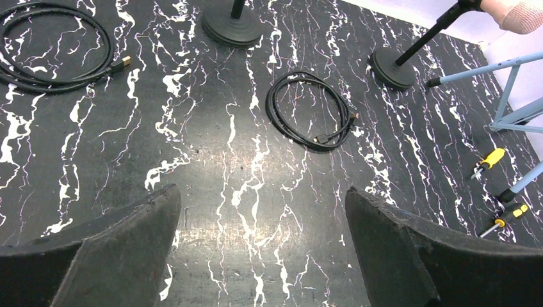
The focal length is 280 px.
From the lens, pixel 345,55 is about 57.7 centimetres away.
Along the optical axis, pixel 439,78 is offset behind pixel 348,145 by 14.4 centimetres.
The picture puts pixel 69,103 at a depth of 34.1 centimetres.
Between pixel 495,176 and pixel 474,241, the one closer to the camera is pixel 474,241.
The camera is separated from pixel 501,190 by 55.6 centimetres.
